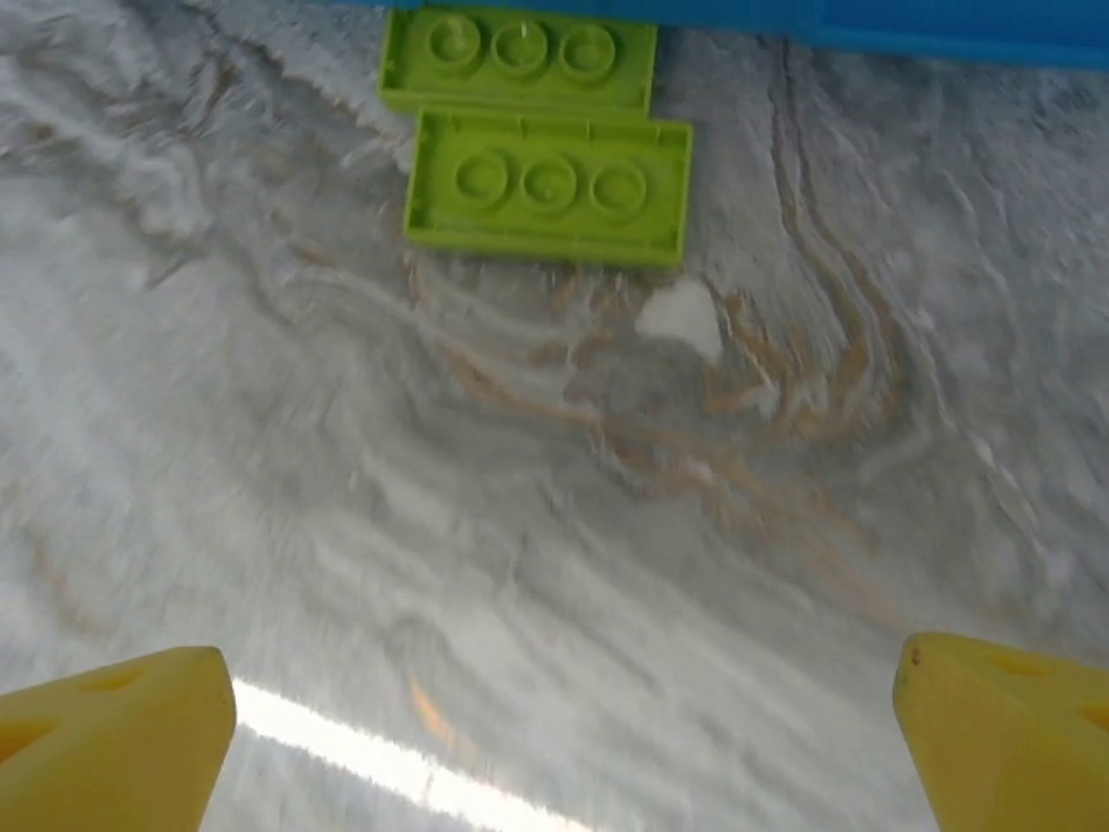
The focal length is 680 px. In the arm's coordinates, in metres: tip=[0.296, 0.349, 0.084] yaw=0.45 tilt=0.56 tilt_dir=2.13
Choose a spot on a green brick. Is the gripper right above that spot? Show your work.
Green brick: at (453, 56)
Going straight down, the gripper lands at: (583, 599)
Gap right in the image ≈ -0.028 m
Gap up in the image ≈ 0.128 m
Image right, in the arm's axes = (cos(yaw), sin(yaw)) = (cos(0.45), sin(0.45)) = (0.900, 0.435)
Image up, in the arm's axes = (-sin(yaw), cos(yaw)) = (-0.435, 0.900)
Move = gap right · image right + gap up · image up = -0.028 · (0.900, 0.435) + 0.128 · (-0.435, 0.900) = (-0.081, 0.103) m
Goal = tip + move = (0.296, 0.349) + (-0.081, 0.103) = (0.215, 0.452) m
Distance to move = √((-0.081)² + 0.103²) = 0.131 m
Lined up (within 0.02 m)? 0.131 ≥ 0.02, so no
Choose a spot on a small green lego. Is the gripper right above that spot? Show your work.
Small green lego: at (525, 186)
Going straight down, the gripper lands at: (583, 599)
Gap right in the image ≈ -0.011 m
Gap up in the image ≈ 0.095 m
Image right, in the arm's axes = (cos(yaw), sin(yaw)) = (cos(0.45), sin(0.45)) = (0.900, 0.435)
Image up, in the arm's axes = (-sin(yaw), cos(yaw)) = (-0.435, 0.900)
Move = gap right · image right + gap up · image up = -0.011 · (0.900, 0.435) + 0.095 · (-0.435, 0.900) = (-0.051, 0.081) m
Goal = tip + move = (0.296, 0.349) + (-0.051, 0.081) = (0.245, 0.430) m
Distance to move = √((-0.051)² + 0.081²) = 0.096 m
Lined up (within 0.02 m)? 0.096 ≥ 0.02, so no
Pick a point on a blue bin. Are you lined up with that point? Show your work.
Blue bin: at (1052, 33)
Going straight down, the gripper lands at: (583, 599)
Gap right in the image ≈ 0.098 m
Gap up in the image ≈ 0.115 m
Image right, in the arm's axes = (cos(yaw), sin(yaw)) = (cos(0.45), sin(0.45)) = (0.900, 0.435)
Image up, in the arm's axes = (-sin(yaw), cos(yaw)) = (-0.435, 0.900)
Move = gap right · image right + gap up · image up = 0.098 · (0.900, 0.435) + 0.115 · (-0.435, 0.900) = (0.038, 0.146) m
Goal = tip + move = (0.296, 0.349) + (0.038, 0.146) = (0.334, 0.495) m
Distance to move = √(0.038² + 0.146²) = 0.151 m
Lined up (within 0.02 m)? 0.151 ≥ 0.02, so no
